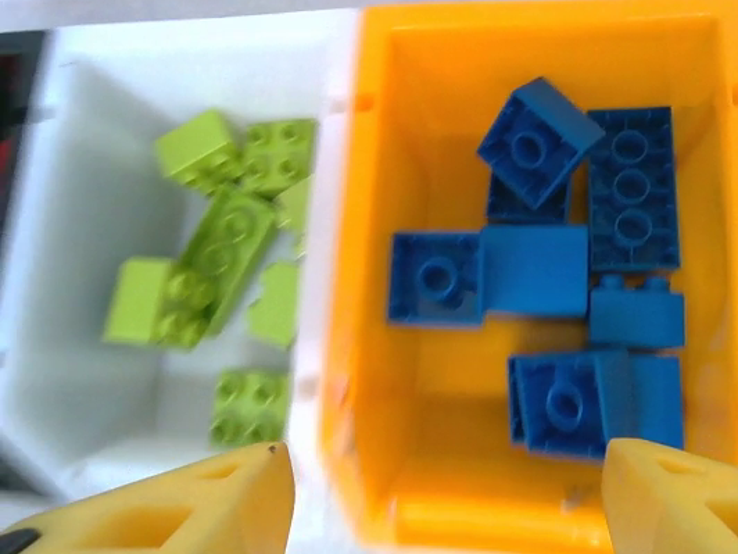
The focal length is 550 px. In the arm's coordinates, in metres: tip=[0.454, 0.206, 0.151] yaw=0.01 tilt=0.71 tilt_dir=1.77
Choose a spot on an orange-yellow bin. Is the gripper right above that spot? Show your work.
Orange-yellow bin: at (426, 471)
Going straight down, the gripper lands at: (496, 427)
Error right in the image ~ -0.025 m
Error up in the image ~ -0.015 m
Image right, in the arm's axes = (cos(yaw), sin(yaw)) = (cos(0.01), sin(0.01)) = (1.000, 0.010)
Image up, in the arm's axes = (-sin(yaw), cos(yaw)) = (-0.010, 1.000)
Move = error right * image right + error up * image up = -0.025 * (1.000, 0.010) + (-0.015) * (-0.010, 1.000) = (-0.025, -0.015) m
Target = tip + move = (0.454, 0.206) + (-0.025, -0.015) = (0.429, 0.191) m
Length of the move = sqrt((-0.025)**2 + (-0.015)**2) = 0.029 m
Lined up (within 0.02 m)? 0.029 >= 0.02, so no
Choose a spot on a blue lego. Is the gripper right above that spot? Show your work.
Blue lego: at (537, 140)
Going straight down, the gripper lands at: (496, 427)
Error right in the image ~ 0.021 m
Error up in the image ~ 0.098 m
Image right, in the arm's axes = (cos(yaw), sin(yaw)) = (cos(0.01), sin(0.01)) = (1.000, 0.010)
Image up, in the arm's axes = (-sin(yaw), cos(yaw)) = (-0.010, 1.000)
Move = error right * image right + error up * image up = 0.021 * (1.000, 0.010) + 0.098 * (-0.010, 1.000) = (0.020, 0.098) m
Target = tip + move = (0.454, 0.206) + (0.020, 0.098) = (0.474, 0.304) m
Length of the move = sqrt(0.020**2 + 0.098**2) = 0.100 m
Lined up (within 0.02 m)? 0.100 >= 0.02, so no
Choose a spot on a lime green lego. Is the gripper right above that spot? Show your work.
Lime green lego: at (199, 154)
Going straight down, the gripper lands at: (496, 427)
Error right in the image ~ -0.121 m
Error up in the image ~ 0.113 m
Image right, in the arm's axes = (cos(yaw), sin(yaw)) = (cos(0.01), sin(0.01)) = (1.000, 0.010)
Image up, in the arm's axes = (-sin(yaw), cos(yaw)) = (-0.010, 1.000)
Move = error right * image right + error up * image up = -0.121 * (1.000, 0.010) + 0.113 * (-0.010, 1.000) = (-0.122, 0.112) m
Target = tip + move = (0.454, 0.206) + (-0.122, 0.112) = (0.332, 0.318) m
Length of the move = sqrt((-0.122)**2 + 0.112**2) = 0.166 m
Lined up (within 0.02 m)? 0.166 >= 0.02, so no
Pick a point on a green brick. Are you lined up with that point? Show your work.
Green brick: at (279, 147)
Going straight down, the gripper lands at: (496, 427)
Error right in the image ~ -0.090 m
Error up in the image ~ 0.119 m
Image right, in the arm's axes = (cos(yaw), sin(yaw)) = (cos(0.01), sin(0.01)) = (1.000, 0.010)
Image up, in the arm's axes = (-sin(yaw), cos(yaw)) = (-0.010, 1.000)
Move = error right * image right + error up * image up = -0.090 * (1.000, 0.010) + 0.119 * (-0.010, 1.000) = (-0.091, 0.118) m
Target = tip + move = (0.454, 0.206) + (-0.091, 0.118) = (0.363, 0.324) m
Length of the move = sqrt((-0.091)**2 + 0.118**2) = 0.149 m
Lined up (within 0.02 m)? 0.149 >= 0.02, so no
